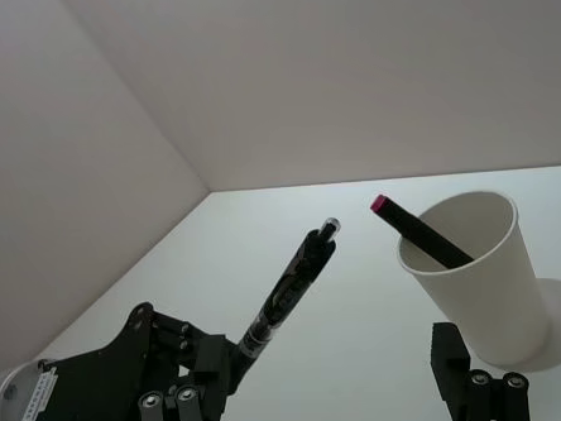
Q: distance between the pen at column 288, row 292 and the spot at column 335, row 143 (meters)?
0.578 metres
What's the range from the camera to the spot at column 334, row 257 (meters)?
0.636 metres
The spot at column 466, row 256 and the spot at column 43, row 231: which one is nearer to the camera?
the spot at column 466, row 256
For the pen at column 288, row 292 and the spot at column 493, row 262, which is farther from the camera?
the spot at column 493, row 262
Depth of the spot at column 317, row 4 from the viewer (meters)?
0.586 metres
Between the spot at column 334, row 257 and the spot at column 196, row 191, what's the distance (meters)?
0.565 metres
How much distance separates the camera from the spot at column 335, row 143 (meters)?
0.755 metres
